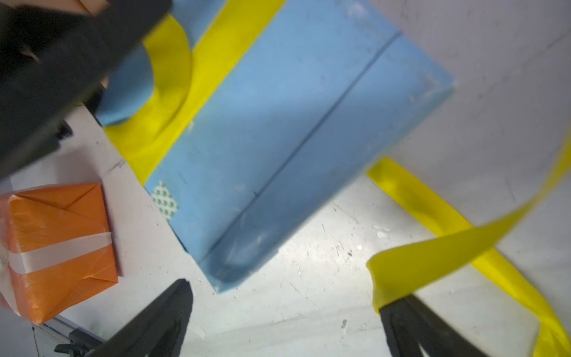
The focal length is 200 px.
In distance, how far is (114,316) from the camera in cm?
30.8

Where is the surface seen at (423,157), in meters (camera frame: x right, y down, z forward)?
(0.092, -0.010, 0.130)

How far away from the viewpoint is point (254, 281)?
19.5 centimetres

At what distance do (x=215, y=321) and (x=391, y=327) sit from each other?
0.20 m

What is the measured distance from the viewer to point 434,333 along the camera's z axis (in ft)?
0.20

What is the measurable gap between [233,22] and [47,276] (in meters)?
0.32

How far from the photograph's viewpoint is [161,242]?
24.1 centimetres

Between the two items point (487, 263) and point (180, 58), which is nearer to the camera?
point (180, 58)

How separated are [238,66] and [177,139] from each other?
1.84 inches

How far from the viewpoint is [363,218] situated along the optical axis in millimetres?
149

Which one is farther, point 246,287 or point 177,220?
point 246,287

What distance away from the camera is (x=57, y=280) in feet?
0.73

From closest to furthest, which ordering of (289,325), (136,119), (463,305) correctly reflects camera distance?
(136,119) → (463,305) → (289,325)

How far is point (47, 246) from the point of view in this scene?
0.22m

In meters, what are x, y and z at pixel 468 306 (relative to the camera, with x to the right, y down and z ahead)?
(0.123, 0.081, 0.131)

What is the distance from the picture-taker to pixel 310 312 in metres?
0.18

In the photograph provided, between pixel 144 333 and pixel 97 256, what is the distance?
274 millimetres

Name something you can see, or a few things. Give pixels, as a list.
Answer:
- yellow ribbon (447,247)
